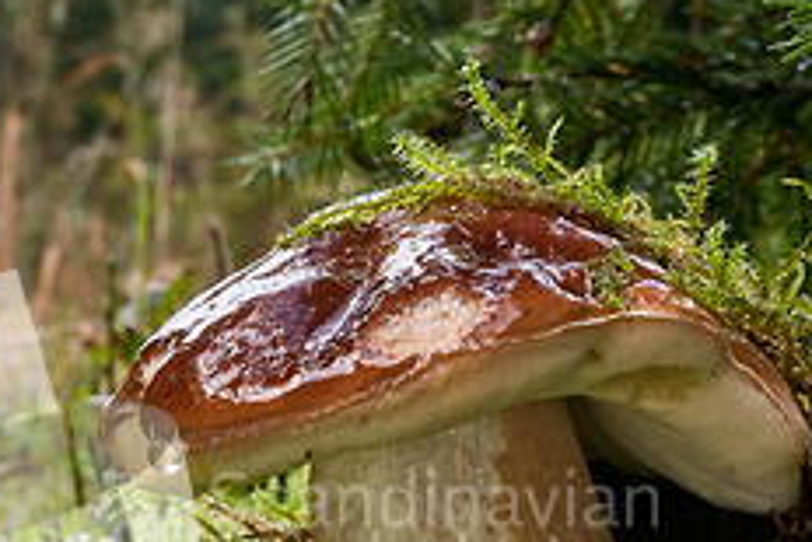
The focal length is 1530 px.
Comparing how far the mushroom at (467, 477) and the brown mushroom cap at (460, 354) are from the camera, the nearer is the brown mushroom cap.
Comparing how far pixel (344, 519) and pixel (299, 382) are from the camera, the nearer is pixel (299, 382).
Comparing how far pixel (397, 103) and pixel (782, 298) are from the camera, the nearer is pixel (782, 298).
